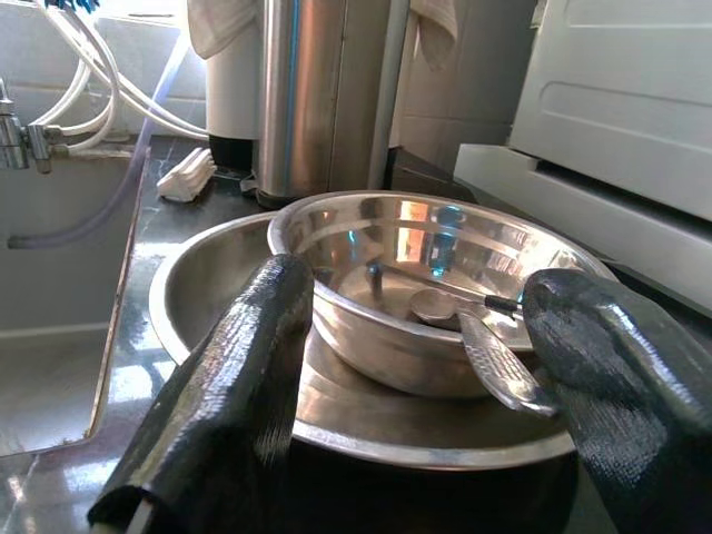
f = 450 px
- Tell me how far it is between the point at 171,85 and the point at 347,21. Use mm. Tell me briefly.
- About 275 millimeters apart.
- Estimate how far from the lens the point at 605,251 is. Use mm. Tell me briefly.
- About 414 millimeters from the camera.
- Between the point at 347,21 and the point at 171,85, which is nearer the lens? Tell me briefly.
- The point at 347,21 is closest.
